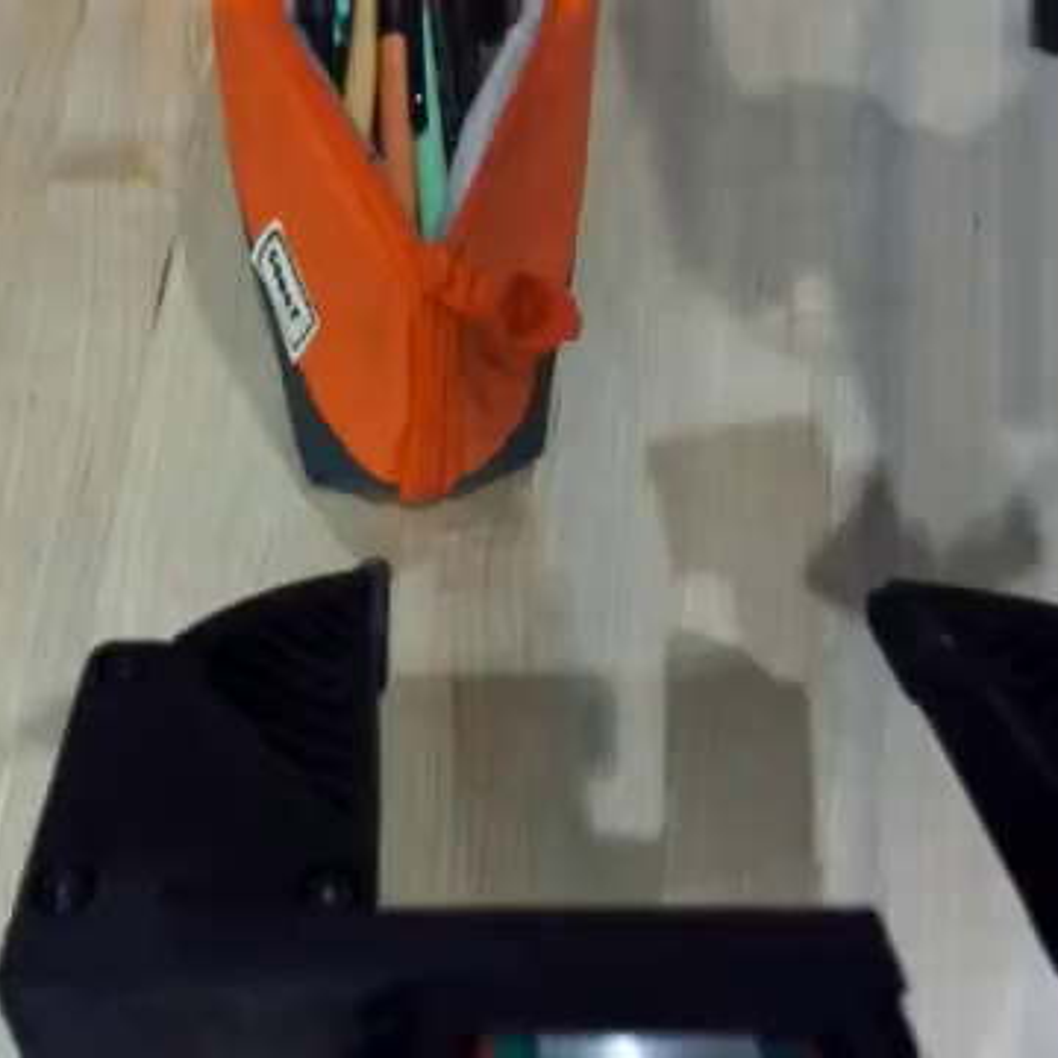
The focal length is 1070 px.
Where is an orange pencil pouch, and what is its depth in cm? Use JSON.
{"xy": [421, 324], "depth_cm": 26.8}
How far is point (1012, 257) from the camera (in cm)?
37.1
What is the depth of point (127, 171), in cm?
37.0
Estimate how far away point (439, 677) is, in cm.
33.1
